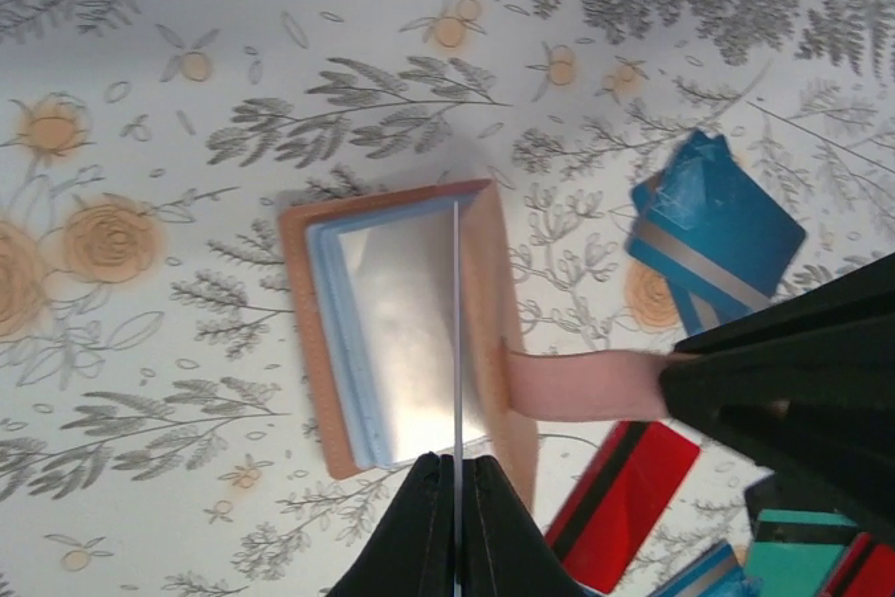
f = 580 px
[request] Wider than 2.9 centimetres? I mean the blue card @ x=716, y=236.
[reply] Yes
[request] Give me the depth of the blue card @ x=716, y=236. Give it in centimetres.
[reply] 25.8 centimetres
